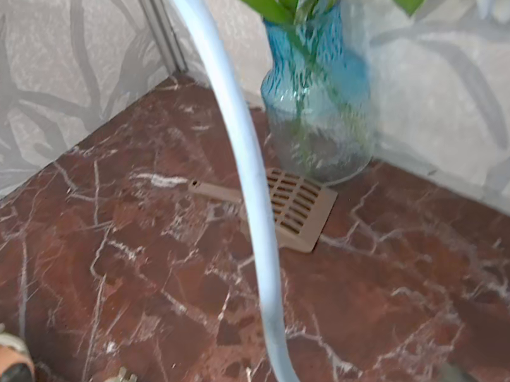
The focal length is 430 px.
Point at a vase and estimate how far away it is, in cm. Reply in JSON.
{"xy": [318, 84], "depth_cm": 46.0}
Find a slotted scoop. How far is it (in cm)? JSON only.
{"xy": [301, 200], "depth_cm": 49.2}
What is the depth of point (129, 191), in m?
0.619
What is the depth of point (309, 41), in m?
0.436
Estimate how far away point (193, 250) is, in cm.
50.8
